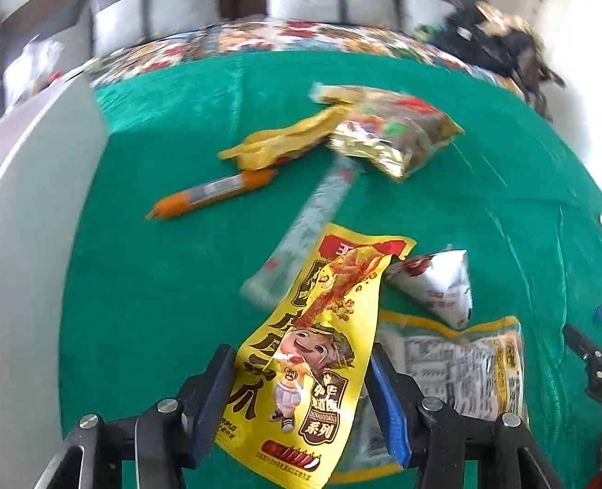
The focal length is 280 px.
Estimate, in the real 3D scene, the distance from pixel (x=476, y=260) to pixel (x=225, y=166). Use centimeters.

approx 22.5 centimeters

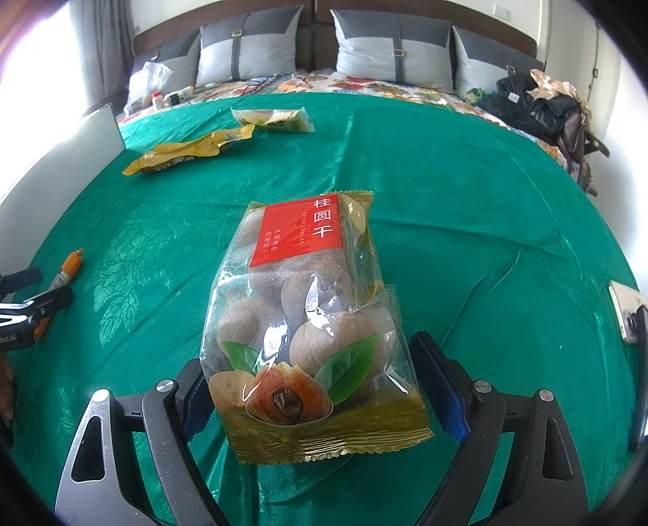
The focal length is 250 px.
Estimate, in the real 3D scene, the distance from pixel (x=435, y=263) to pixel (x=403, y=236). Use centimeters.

approx 2.8 centimeters

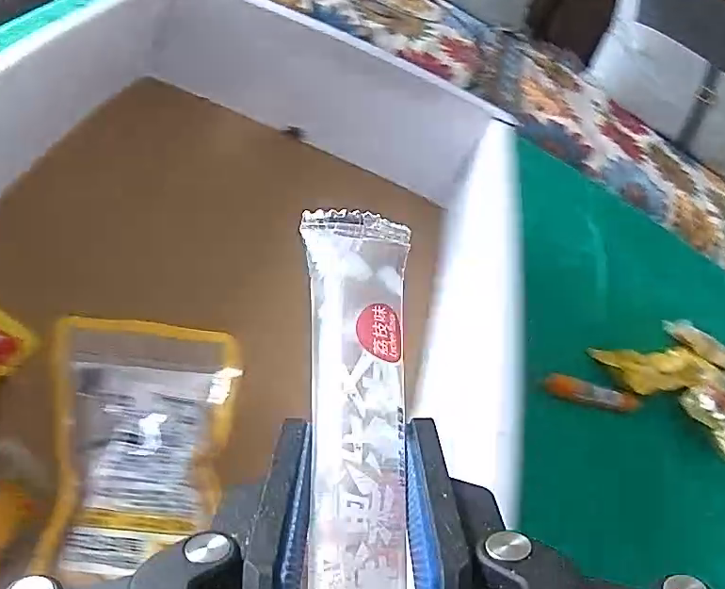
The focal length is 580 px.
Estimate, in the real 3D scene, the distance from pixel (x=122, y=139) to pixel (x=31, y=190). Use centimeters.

approx 9.1 centimeters

